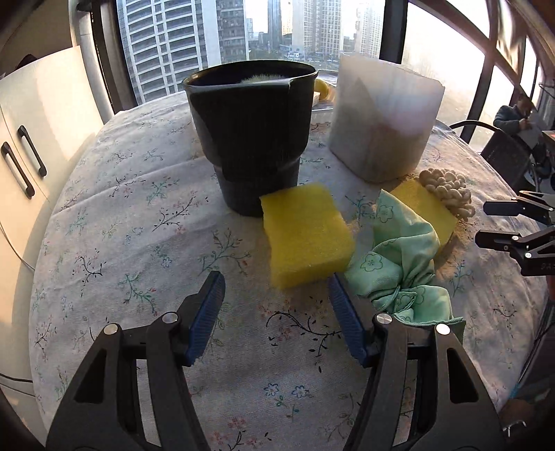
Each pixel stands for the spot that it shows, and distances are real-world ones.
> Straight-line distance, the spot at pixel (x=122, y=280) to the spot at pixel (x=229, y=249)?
98 mm
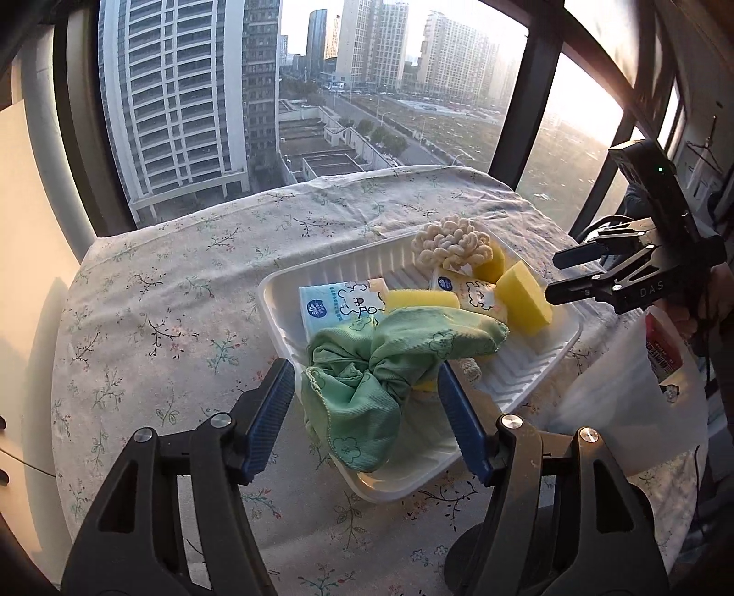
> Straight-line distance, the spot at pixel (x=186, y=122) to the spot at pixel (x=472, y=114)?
796 mm
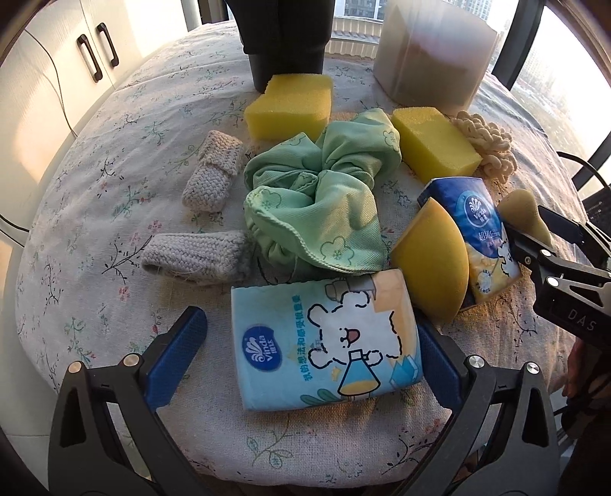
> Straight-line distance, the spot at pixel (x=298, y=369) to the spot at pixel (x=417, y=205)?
120 mm
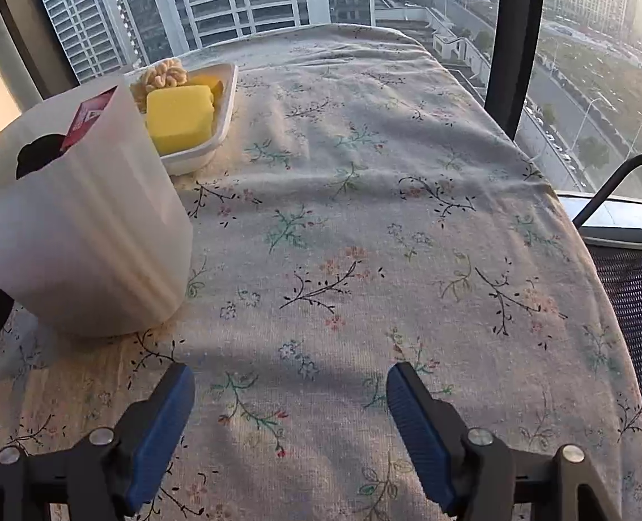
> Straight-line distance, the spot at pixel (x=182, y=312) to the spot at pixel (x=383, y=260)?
122 mm
